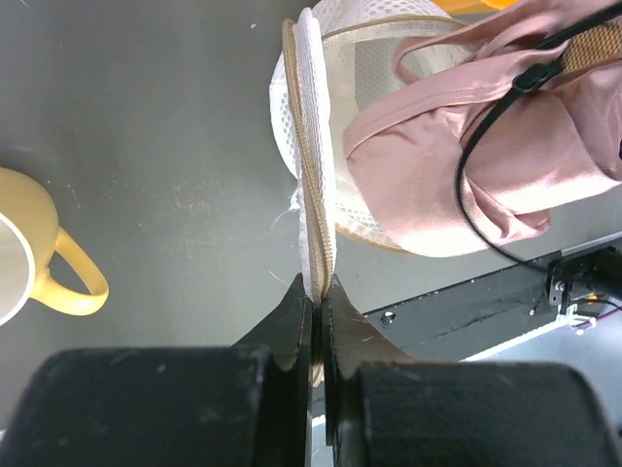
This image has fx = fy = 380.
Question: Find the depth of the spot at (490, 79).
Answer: 0.156m

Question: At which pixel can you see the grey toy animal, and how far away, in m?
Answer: not in the image

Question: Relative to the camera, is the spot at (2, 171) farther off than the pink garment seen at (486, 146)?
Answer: yes

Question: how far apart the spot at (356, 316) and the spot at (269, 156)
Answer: 0.246m

